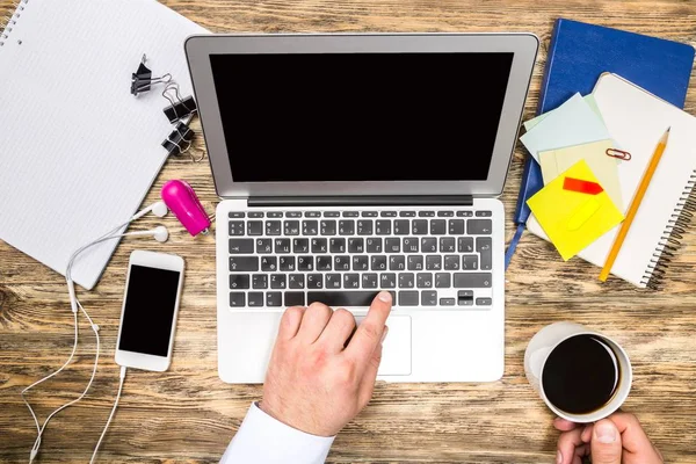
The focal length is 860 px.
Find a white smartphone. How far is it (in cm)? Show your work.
Location: (150, 311)
Opposite edges: (140, 368), (158, 253)
Size in pixels = √((158 − 140)² + (368 − 253)²) = 116 px
Real size ≈ 12.1 cm
Depth = focal length × real size / size in pixels = 860 × 12.1 / 116 = 89.7 cm
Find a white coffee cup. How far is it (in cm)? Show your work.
Location: (550, 345)
Opposite edges: (530, 341), (624, 399)
Size in pixels = √((624 − 530)² + (399 − 341)²) = 110 px
Real size ≈ 11.0 cm
Depth = focal length × real size / size in pixels = 860 × 11.0 / 110 = 86.0 cm
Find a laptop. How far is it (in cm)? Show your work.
Location: (363, 187)
Opposite edges: (318, 34), (415, 378)
Size in pixels = √((415 − 318)² + (378 − 34)²) = 357 px
Real size ≈ 35.2 cm
Depth = focal length × real size / size in pixels = 860 × 35.2 / 357 = 84.8 cm
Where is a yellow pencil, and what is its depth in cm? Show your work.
Location: (633, 207)
Opposite edges: (601, 280), (669, 128)
Size in pixels = √((669 − 601)² + (280 − 128)²) = 167 px
Real size ≈ 17.2 cm
Depth = focal length × real size / size in pixels = 860 × 17.2 / 167 = 88.6 cm
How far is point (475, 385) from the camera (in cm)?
90.0
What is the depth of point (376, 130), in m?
0.80
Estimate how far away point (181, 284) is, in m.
0.90
